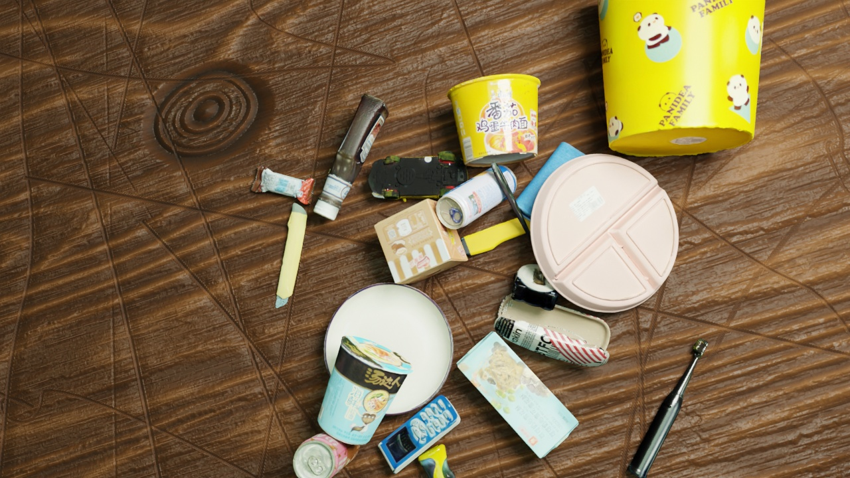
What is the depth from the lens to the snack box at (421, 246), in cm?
89.4
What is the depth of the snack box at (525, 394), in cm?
86.8
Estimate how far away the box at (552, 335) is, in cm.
87.3
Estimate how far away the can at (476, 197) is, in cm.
87.9
